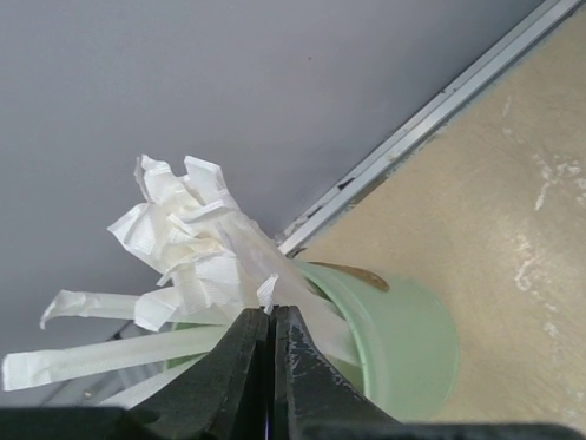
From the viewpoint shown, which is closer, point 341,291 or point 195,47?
point 341,291

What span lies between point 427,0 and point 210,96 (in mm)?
146

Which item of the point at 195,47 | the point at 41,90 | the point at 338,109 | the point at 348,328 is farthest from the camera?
the point at 338,109

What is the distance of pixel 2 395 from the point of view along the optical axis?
0.44 metres

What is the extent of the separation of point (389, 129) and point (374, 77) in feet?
0.24

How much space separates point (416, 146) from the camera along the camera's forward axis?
36.9cm

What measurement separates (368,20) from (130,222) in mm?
201

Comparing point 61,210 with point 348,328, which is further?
point 61,210

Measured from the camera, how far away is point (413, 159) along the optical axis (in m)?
0.35

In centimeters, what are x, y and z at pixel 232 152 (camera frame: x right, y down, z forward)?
(-3.9, -4.4, 33.3)

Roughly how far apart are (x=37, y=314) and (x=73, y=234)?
9.1 cm

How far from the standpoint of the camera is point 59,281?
346 mm

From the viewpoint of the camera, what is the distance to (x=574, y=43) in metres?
0.31

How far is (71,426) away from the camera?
0.03m

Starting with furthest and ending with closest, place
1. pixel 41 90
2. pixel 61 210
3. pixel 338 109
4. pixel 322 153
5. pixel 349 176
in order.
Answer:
pixel 349 176, pixel 322 153, pixel 338 109, pixel 61 210, pixel 41 90

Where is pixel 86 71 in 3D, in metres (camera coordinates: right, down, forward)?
(-0.093, -0.067, 0.229)

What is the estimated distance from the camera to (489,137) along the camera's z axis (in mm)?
330

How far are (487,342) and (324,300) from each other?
164 millimetres

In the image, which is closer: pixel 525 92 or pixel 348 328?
pixel 348 328

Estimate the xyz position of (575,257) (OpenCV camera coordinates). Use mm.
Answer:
(168, 22, 296)

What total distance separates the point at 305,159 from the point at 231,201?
9.35 inches

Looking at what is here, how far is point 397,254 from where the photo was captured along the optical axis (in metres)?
0.35

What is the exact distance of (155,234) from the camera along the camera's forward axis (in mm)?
162
